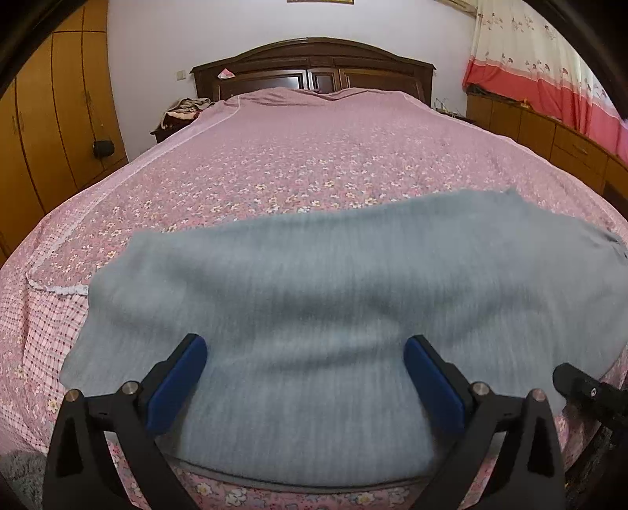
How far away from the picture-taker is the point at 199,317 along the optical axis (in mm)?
110

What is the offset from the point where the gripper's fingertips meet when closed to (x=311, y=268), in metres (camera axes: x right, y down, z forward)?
(0.004, -0.035, 0.000)

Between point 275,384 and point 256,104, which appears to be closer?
point 275,384

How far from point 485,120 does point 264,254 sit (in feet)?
9.157

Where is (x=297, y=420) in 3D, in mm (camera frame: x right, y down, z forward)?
(-2, 56, 77)

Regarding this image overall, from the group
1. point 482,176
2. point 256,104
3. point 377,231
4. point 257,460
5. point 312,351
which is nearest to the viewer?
point 257,460

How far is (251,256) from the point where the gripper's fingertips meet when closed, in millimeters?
53

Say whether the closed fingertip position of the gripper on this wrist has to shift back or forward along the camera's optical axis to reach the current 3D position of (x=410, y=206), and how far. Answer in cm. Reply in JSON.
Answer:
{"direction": "forward", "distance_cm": 4.1}

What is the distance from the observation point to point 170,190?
0.823 ft

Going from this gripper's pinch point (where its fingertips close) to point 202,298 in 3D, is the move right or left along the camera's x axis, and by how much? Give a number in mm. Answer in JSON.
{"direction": "left", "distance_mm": 53}

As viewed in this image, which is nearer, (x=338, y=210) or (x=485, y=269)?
(x=485, y=269)

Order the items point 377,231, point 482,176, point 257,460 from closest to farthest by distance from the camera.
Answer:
point 257,460, point 377,231, point 482,176

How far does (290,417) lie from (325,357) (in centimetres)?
2.9

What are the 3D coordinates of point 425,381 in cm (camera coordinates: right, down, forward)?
(4.7, 4.3, 7.7)

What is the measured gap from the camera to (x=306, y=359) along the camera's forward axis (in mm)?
94

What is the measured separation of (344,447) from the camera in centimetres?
6.8

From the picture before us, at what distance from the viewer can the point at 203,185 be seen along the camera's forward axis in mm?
246

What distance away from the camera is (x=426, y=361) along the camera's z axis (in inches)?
3.12

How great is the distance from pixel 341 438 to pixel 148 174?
45.0 cm

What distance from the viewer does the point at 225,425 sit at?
0.246ft

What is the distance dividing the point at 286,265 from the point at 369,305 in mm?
50

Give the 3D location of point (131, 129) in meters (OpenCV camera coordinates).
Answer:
(-1.945, -1.582, 1.847)

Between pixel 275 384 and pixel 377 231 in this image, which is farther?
pixel 377 231

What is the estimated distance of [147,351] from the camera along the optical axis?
95mm

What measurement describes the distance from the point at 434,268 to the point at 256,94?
6.177 ft

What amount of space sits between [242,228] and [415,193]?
0.521 feet

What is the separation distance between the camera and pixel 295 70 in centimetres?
164.8
